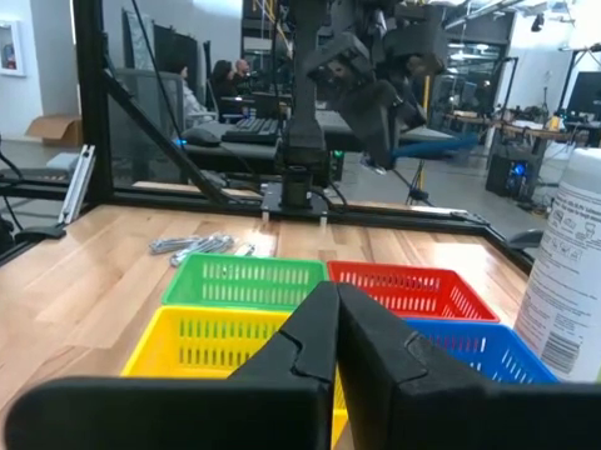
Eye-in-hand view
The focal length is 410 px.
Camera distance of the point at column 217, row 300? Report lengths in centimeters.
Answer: about 45 centimeters
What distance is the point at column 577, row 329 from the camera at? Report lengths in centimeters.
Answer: about 34 centimeters
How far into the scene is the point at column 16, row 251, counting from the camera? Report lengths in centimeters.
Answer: about 54 centimeters
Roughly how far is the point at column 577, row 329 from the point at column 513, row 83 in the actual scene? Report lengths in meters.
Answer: about 4.96 meters
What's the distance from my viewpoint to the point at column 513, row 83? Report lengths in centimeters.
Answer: about 449 centimeters
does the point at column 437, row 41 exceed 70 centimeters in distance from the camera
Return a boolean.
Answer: false
